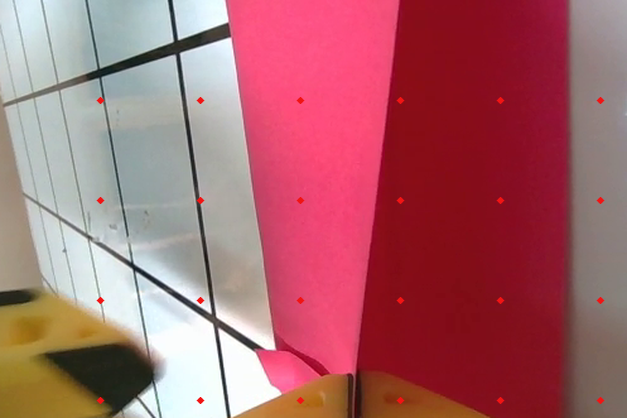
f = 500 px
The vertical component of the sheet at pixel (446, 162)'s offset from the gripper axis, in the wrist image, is 4.3 centimeters up.
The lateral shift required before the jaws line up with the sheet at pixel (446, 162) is 1.5 centimeters to the right.
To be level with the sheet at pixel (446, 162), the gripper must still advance 1.3 centimeters.
